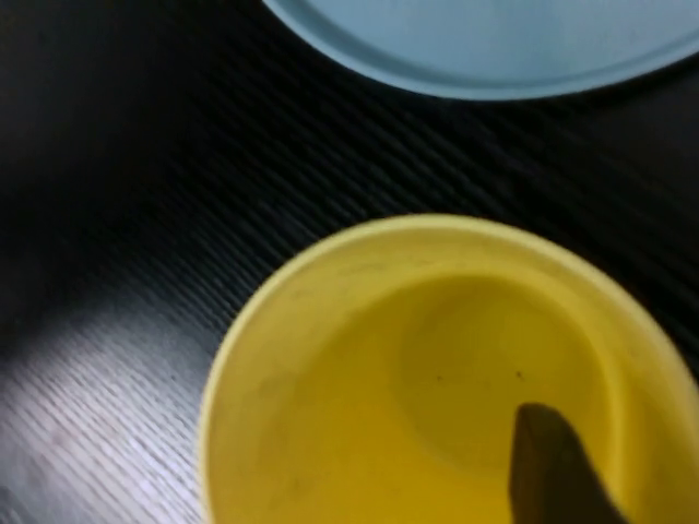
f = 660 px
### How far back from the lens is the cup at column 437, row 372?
around 17.5 cm

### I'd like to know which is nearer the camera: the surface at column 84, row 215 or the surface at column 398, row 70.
the surface at column 398, row 70

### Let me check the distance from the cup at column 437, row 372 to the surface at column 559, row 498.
around 9.2 cm

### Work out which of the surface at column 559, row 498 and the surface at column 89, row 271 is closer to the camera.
the surface at column 559, row 498

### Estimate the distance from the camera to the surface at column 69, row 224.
around 24.9 cm

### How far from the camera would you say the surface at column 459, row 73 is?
around 20.0 cm

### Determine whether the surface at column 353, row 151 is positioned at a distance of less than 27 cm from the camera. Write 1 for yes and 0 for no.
1

